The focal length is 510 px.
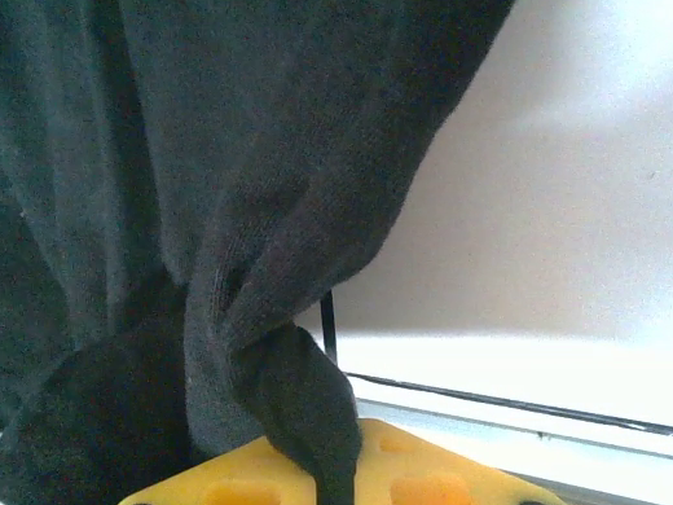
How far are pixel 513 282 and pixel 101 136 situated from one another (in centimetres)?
11.8

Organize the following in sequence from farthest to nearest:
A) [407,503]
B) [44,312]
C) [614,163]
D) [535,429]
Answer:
[44,312] → [535,429] → [614,163] → [407,503]

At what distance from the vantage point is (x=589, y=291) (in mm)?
108

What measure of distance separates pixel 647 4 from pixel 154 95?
11.3 centimetres

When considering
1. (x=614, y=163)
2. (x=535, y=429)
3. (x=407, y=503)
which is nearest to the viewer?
(x=407, y=503)

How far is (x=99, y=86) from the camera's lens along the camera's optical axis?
0.457 feet

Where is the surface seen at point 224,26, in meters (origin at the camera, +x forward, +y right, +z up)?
(0.122, -0.027, 0.054)

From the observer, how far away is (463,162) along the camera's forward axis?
0.368ft

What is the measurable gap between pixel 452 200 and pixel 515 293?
25mm

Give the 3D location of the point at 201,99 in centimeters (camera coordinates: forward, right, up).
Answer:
(13.1, -3.5, 3.9)

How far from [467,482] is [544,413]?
0.200ft

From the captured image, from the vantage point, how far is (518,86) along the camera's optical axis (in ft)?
0.339

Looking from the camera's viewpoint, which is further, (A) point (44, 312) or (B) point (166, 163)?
(A) point (44, 312)

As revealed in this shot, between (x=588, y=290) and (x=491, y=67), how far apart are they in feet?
0.165

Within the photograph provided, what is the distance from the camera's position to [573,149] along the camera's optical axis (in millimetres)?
102

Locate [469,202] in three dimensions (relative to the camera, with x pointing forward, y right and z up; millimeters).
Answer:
(114, 29, 11)

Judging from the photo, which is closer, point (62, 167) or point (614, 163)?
point (614, 163)

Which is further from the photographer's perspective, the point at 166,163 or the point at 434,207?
the point at 166,163

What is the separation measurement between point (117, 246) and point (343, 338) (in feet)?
0.240

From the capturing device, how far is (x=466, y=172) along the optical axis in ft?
0.369

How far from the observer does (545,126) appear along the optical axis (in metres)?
0.103

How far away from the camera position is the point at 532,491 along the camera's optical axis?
0.212ft

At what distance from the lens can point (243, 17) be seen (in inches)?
4.70
